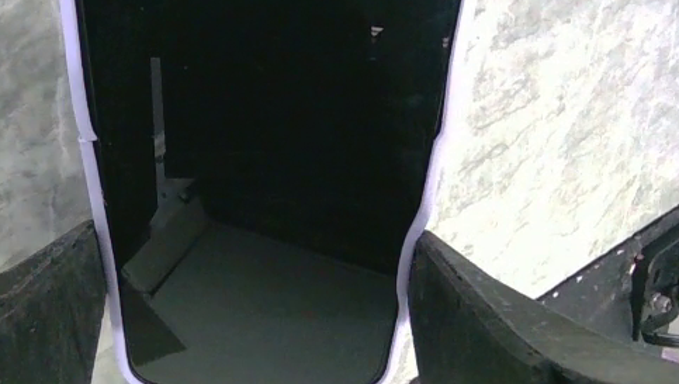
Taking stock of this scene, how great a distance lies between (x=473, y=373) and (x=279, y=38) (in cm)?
6.8

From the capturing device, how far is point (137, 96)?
0.115 meters

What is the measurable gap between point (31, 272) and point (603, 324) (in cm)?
36.1

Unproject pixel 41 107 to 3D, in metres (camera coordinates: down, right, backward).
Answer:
(-0.022, -0.076, -0.148)

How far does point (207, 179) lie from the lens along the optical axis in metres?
0.127

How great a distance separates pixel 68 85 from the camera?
15.1cm

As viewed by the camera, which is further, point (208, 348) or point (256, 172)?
point (208, 348)

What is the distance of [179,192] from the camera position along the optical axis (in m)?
0.128

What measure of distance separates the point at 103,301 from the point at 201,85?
0.186 ft

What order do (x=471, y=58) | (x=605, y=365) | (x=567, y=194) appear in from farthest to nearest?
1. (x=567, y=194)
2. (x=471, y=58)
3. (x=605, y=365)

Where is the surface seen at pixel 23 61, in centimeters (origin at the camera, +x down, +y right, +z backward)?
(-3.2, -7.8, -14.2)

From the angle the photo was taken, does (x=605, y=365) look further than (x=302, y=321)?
No

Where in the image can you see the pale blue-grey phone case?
[72,80]

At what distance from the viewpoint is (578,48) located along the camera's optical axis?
279 millimetres

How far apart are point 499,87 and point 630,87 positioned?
10.2cm

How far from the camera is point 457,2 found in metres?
0.111

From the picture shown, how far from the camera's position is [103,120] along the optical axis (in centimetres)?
11.7

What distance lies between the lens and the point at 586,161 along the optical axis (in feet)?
1.035
